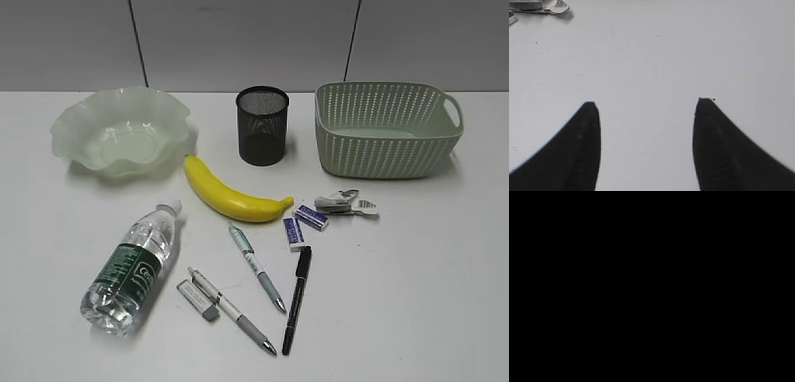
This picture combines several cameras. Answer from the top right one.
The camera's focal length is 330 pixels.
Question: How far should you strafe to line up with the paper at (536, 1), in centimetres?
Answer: left 14.4 cm

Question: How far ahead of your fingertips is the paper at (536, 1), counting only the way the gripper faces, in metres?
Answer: approximately 0.344 m

